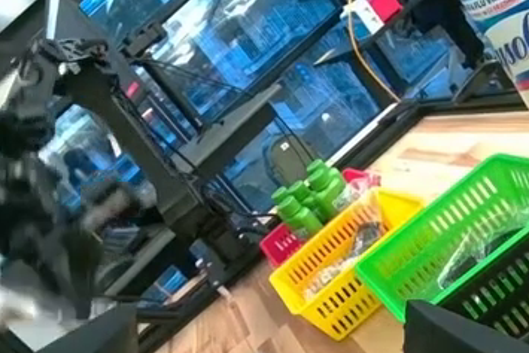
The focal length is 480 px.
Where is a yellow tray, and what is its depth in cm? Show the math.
Pixel: (344, 303)
Edges: (299, 314), (422, 204)
Size in the image = √((422 − 299)² + (314 − 204)²) = 165 px
Actual size ≈ 15.1 cm
Distance = focal length × actual size ÷ size in the image = 480 × 15.1 ÷ 165 = 43.9 cm
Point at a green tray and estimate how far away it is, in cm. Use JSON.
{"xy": [513, 183], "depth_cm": 39.0}
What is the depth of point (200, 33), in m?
3.388
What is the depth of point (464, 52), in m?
2.883
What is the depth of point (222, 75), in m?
3.464
